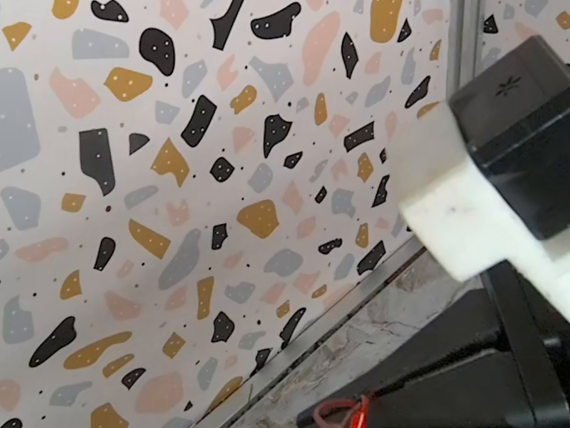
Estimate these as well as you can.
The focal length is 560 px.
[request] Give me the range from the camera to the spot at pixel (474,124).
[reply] The spot at pixel (474,124) sits 5.0 in from the camera.
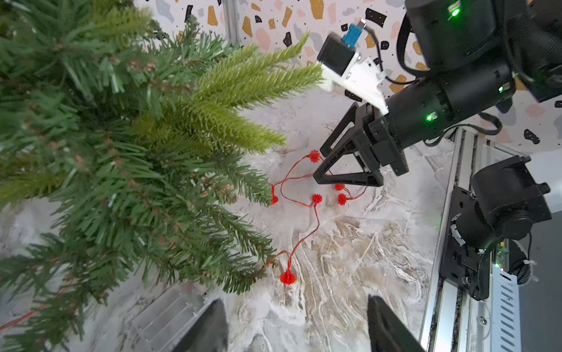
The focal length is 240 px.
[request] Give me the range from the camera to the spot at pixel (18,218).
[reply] The spot at pixel (18,218) sits 15.8 in from the camera.
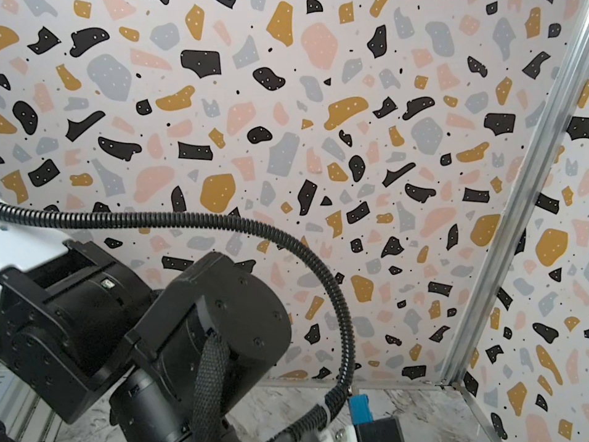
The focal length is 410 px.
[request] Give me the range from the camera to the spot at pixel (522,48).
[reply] The spot at pixel (522,48) sits 26.2 in from the camera.
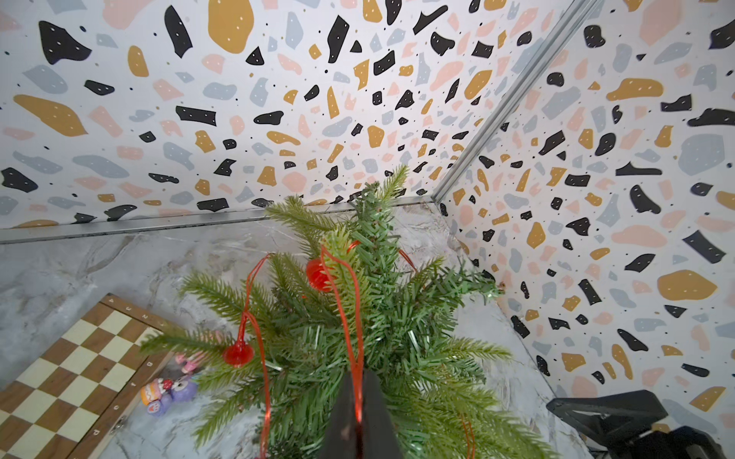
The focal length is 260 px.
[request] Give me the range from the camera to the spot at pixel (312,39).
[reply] The spot at pixel (312,39) sits 15.1 in from the camera.
